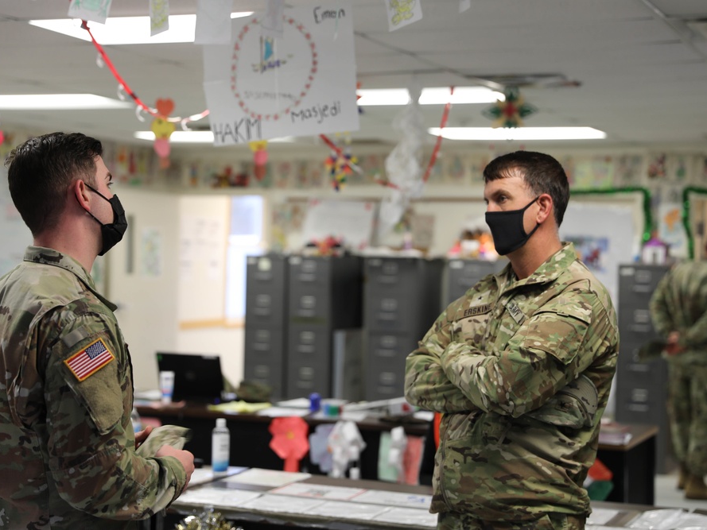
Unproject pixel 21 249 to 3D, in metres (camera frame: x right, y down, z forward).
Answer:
(-2.94, -0.13, 8.42)

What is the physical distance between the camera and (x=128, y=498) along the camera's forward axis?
1.90 metres

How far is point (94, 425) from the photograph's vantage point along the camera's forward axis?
1.82 metres

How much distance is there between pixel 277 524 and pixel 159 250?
7.08 meters

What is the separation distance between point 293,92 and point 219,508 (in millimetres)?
1499

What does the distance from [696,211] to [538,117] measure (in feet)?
8.10

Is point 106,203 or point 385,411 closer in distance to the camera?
point 106,203

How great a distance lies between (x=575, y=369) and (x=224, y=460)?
1.91 metres

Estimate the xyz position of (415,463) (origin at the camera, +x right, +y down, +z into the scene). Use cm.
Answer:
(32, 101, 488)

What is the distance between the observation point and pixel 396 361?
28.3ft

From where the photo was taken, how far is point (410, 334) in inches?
341

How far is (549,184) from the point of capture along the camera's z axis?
8.65 feet

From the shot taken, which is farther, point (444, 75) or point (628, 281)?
point (628, 281)

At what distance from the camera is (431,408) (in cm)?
268

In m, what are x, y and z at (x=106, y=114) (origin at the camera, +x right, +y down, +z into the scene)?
(-1.90, -1.16, 7.30)

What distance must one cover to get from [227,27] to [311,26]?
1.94ft

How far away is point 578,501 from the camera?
8.14ft

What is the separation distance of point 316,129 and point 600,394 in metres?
1.41

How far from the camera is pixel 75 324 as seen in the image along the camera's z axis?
73.6 inches

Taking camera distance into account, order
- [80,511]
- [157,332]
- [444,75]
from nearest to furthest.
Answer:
[80,511] → [444,75] → [157,332]

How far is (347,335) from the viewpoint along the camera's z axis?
9024mm

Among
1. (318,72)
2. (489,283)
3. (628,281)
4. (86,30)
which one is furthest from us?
(628,281)
